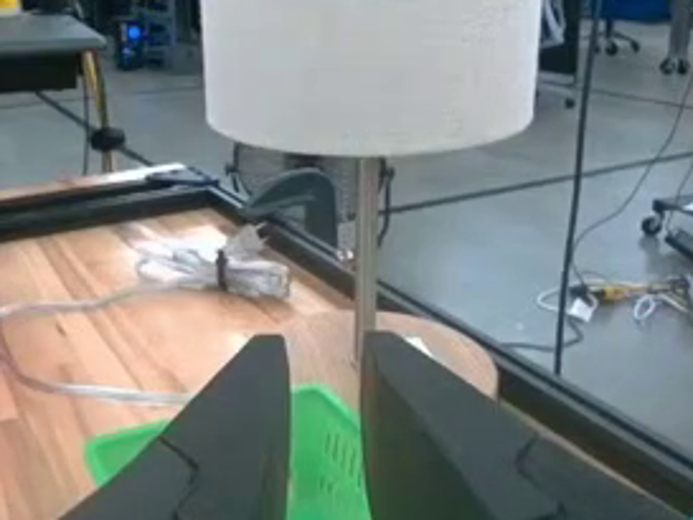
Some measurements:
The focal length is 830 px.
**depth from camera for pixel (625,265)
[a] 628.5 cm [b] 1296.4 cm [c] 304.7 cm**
[c] 304.7 cm

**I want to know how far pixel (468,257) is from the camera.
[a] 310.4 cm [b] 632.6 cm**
[a] 310.4 cm

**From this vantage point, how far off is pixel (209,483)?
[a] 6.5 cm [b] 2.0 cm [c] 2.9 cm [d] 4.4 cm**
[a] 6.5 cm

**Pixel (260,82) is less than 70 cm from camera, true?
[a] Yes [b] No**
[a] Yes

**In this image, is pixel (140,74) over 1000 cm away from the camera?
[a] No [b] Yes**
[a] No

